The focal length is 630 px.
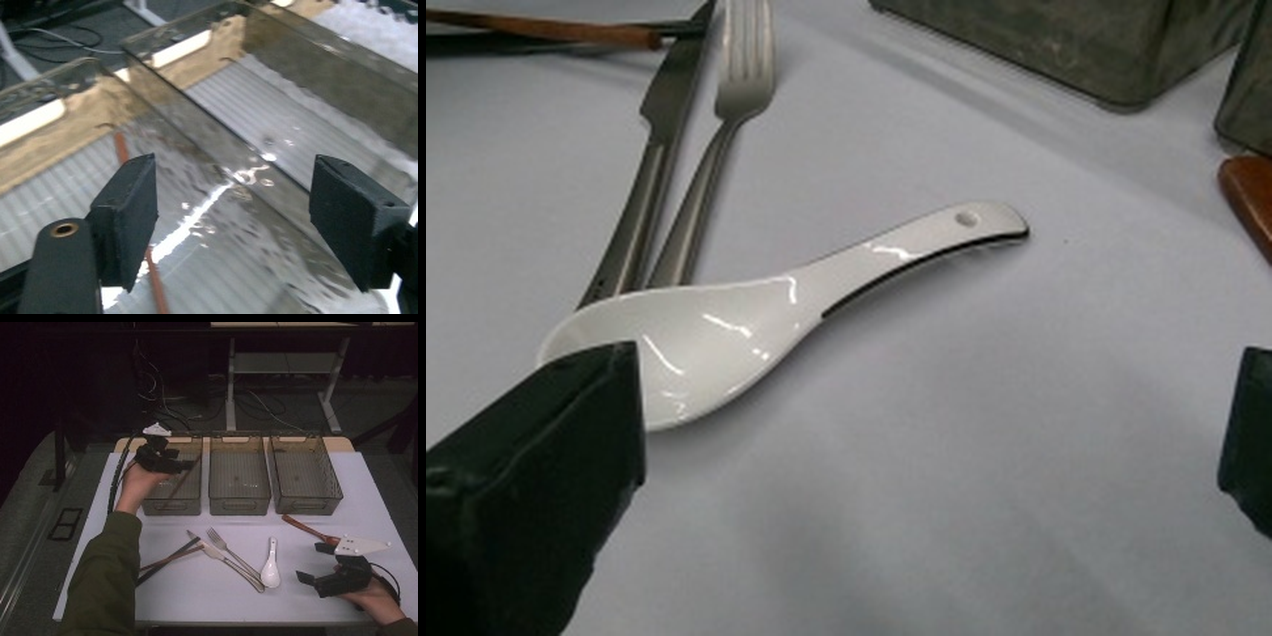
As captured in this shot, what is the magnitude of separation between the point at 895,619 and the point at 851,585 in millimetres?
11

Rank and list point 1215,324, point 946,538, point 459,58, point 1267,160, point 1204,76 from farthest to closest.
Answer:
point 459,58 > point 1204,76 > point 1267,160 > point 1215,324 > point 946,538

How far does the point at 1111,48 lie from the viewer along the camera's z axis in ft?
0.667

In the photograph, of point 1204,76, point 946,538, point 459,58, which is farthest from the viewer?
point 459,58

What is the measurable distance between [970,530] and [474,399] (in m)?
0.136

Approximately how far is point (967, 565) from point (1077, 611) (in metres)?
0.022

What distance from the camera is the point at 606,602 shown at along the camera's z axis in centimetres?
13.1

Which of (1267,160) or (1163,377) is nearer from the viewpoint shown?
(1163,377)

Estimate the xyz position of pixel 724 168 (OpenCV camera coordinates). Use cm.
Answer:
(-4.4, -5.3, 22.6)

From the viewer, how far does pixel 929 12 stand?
261mm

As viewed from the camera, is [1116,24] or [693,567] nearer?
[693,567]

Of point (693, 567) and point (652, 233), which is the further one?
point (652, 233)

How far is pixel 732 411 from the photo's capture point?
0.519 feet

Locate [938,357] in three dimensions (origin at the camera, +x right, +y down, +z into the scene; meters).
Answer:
(0.023, 0.010, 0.160)

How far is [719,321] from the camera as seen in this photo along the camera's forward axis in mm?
162

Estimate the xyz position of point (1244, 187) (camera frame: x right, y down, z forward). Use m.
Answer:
(0.113, -0.038, 0.175)

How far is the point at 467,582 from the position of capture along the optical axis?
5.5cm

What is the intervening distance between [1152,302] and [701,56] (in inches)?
8.42

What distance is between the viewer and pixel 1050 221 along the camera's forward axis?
0.608ft

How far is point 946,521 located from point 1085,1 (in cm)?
17.1

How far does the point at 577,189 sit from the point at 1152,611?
0.717 feet

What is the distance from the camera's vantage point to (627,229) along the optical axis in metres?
0.206

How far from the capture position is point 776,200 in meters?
0.210
